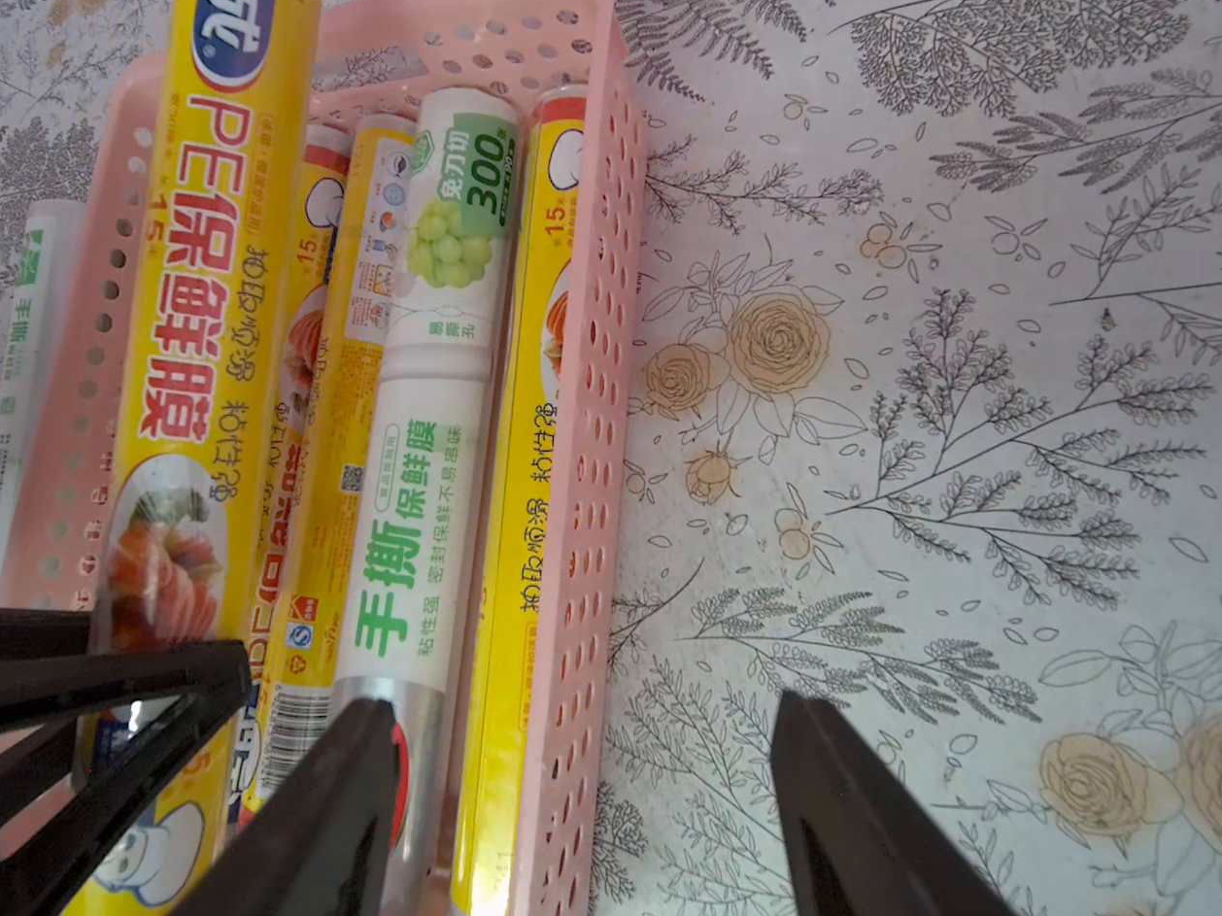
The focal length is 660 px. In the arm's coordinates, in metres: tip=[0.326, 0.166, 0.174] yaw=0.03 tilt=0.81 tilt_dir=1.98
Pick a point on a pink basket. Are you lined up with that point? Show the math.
Pink basket: pixel (515, 31)
Going straight down, the gripper lands at: (738, 640)
Offset right in the image ≈ -0.062 m
Offset up in the image ≈ 0.208 m
Image right, in the arm's axes = (cos(yaw), sin(yaw)) = (cos(0.03), sin(0.03)) = (1.000, 0.030)
Image up, in the arm's axes = (-sin(yaw), cos(yaw)) = (-0.030, 1.000)
Move = offset right * image right + offset up * image up = -0.062 * (1.000, 0.030) + 0.208 * (-0.030, 1.000) = (-0.068, 0.206) m
Target = tip + move = (0.326, 0.166) + (-0.068, 0.206) = (0.258, 0.372) m
Length of the move = sqrt((-0.068)^2 + 0.206^2) = 0.217 m
Lined up (within 0.02 m)? 0.217 >= 0.02, so no
